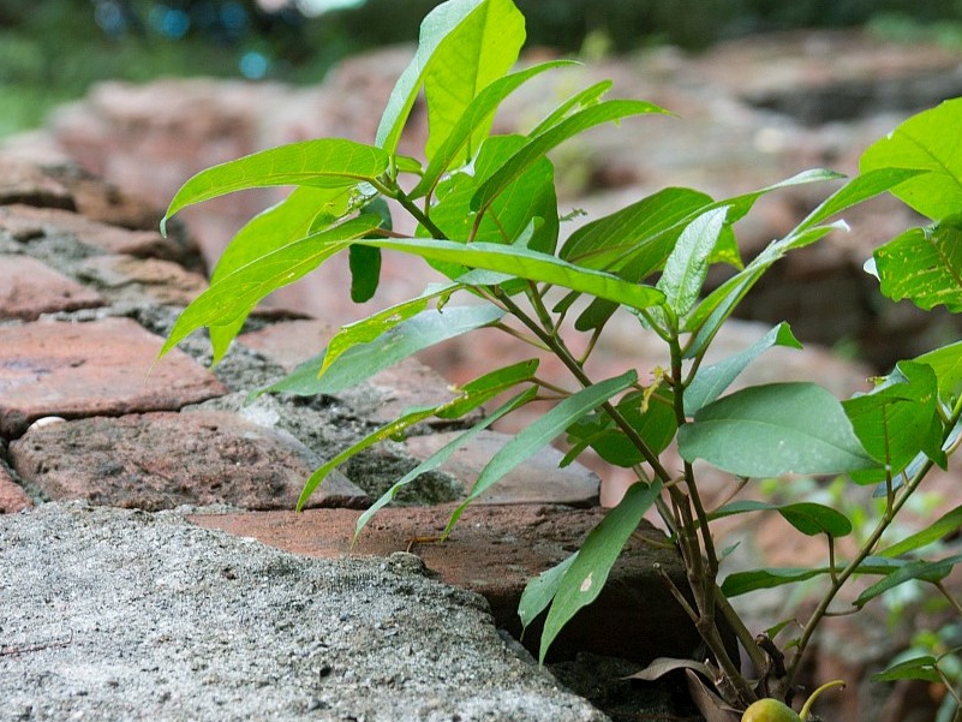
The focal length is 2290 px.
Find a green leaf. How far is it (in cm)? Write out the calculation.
Location: (527, 268)
Edge pixels: (380, 240), (663, 298)
Size in pixels = √((663 − 380)² + (298 − 240)²) = 289 px
Physical size ≈ 9.6 cm
Depth = focal length × physical size ÷ size in pixels = 2290 × 9.6 ÷ 289 = 76.1 cm
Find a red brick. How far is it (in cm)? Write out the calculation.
Location: (500, 566)
Edge pixels: (196, 514), (680, 607)
Size in pixels = √((680 − 196)² + (607 − 514)²) = 493 px
Physical size ≈ 20.4 cm
Depth = focal length × physical size ÷ size in pixels = 2290 × 20.4 ÷ 493 = 94.8 cm
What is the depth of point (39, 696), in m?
0.813
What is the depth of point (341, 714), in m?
0.809
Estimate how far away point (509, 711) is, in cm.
81.6
